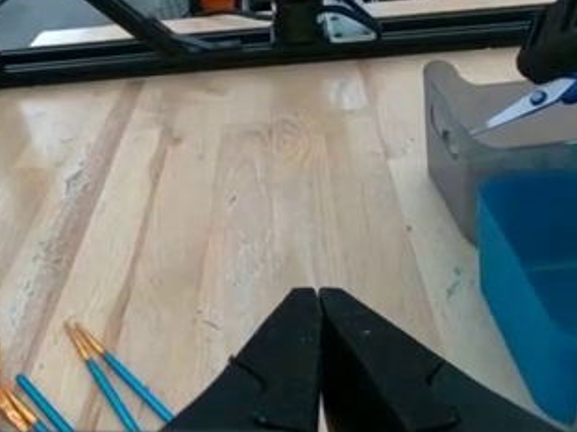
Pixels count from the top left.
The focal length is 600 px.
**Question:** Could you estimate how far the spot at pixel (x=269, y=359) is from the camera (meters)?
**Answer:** 0.075 meters

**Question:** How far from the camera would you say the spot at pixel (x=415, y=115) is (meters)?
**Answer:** 0.552 meters

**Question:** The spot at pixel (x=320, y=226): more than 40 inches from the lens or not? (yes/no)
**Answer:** No

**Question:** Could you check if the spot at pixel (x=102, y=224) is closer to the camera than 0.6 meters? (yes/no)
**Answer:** Yes

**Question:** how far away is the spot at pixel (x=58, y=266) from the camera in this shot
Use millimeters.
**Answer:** 410 millimeters

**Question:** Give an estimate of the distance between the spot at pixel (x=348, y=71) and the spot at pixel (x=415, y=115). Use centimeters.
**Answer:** 11.7 centimeters

